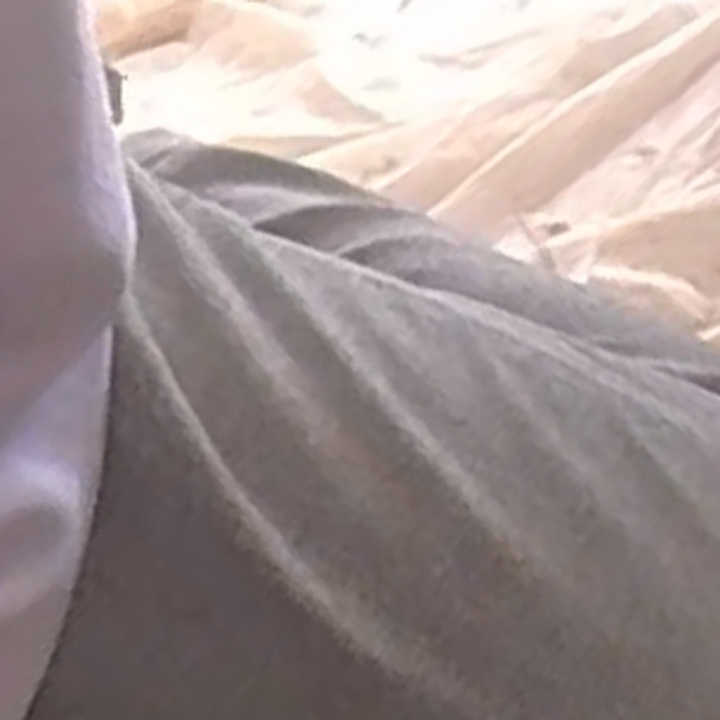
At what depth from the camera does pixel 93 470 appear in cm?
27.2

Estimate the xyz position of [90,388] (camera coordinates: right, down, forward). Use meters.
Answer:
(-0.047, 0.005, 0.276)

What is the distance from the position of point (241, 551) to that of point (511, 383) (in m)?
0.060

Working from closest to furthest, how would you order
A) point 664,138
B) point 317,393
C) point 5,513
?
1. point 5,513
2. point 317,393
3. point 664,138

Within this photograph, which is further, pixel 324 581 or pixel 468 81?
pixel 468 81

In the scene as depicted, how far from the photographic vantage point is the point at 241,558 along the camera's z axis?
263 millimetres

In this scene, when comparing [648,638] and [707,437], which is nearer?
[648,638]

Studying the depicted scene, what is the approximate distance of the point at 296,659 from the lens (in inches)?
10.19

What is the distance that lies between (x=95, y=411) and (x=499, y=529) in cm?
7.5

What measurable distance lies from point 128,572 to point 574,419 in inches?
3.31

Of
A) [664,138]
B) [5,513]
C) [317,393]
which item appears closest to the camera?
[5,513]

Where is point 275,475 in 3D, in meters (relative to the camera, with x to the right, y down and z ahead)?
(-0.015, 0.020, 0.270)

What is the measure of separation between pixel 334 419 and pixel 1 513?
6.1cm

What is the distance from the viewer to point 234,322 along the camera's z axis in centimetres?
29.3

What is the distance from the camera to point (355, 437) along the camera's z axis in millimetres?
273

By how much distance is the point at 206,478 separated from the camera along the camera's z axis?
0.879 feet

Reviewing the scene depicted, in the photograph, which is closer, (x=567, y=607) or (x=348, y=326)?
(x=567, y=607)

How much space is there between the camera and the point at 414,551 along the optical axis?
0.261m

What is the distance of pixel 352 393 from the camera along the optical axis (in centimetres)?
28.0

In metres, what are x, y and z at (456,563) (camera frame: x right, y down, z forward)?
(0.017, 0.035, 0.259)

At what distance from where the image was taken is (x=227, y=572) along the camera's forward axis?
26.4cm

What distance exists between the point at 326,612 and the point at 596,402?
6.5 cm

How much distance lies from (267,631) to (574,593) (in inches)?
2.05
